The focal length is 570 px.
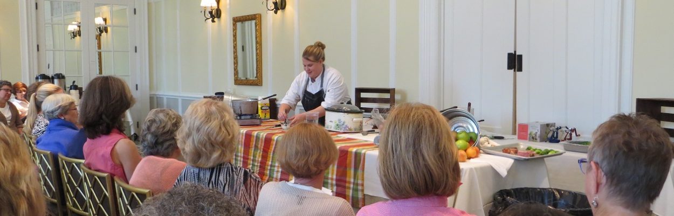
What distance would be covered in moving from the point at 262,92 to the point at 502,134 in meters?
3.46

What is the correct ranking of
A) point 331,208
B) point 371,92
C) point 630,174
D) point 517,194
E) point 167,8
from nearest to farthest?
1. point 630,174
2. point 331,208
3. point 517,194
4. point 371,92
5. point 167,8

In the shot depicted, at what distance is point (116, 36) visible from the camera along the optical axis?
9062 millimetres

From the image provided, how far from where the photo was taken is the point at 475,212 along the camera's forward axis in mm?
2730

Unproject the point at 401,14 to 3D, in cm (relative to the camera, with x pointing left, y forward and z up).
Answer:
(-61, 545, 89)

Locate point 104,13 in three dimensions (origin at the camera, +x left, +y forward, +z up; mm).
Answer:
(3605, 8930, 1474)

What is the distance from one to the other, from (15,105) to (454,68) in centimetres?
418

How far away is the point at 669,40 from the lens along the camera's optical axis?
3.77m

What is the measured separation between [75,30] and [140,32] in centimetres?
102

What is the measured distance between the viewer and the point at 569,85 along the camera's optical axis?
438 cm

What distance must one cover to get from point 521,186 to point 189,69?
6.59m

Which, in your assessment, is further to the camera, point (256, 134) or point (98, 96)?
point (256, 134)

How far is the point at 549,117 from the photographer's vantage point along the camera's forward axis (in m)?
4.53

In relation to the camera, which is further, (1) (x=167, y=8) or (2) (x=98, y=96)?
(1) (x=167, y=8)

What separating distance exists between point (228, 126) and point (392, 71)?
3.41m

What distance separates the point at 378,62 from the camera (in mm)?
5746

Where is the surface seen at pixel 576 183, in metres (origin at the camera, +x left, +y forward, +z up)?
(-1.45, 3.48, -0.46)

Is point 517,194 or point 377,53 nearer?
point 517,194

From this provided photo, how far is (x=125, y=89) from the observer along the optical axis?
118 inches

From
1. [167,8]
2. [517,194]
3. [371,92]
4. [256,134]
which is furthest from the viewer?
[167,8]

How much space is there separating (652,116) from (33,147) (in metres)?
3.93

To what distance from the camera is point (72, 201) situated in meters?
2.91

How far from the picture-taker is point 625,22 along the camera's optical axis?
157 inches
